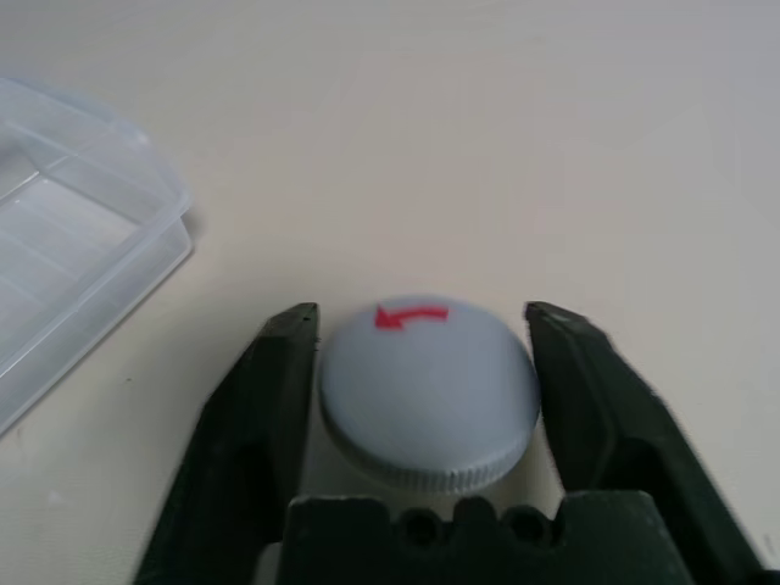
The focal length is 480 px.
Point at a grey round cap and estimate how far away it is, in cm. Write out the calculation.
Location: (429, 390)
Edges: (321, 385), (539, 403)
Span in the image = √((539 − 321)² + (403 − 385)²) = 219 px
True span ≈ 4.9 cm
Distance = focal length × true span ÷ span in the image = 480 × 4.9 ÷ 219 = 10.7 cm
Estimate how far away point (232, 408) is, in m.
0.081
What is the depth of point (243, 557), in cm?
7.2
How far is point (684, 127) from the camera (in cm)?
18.6
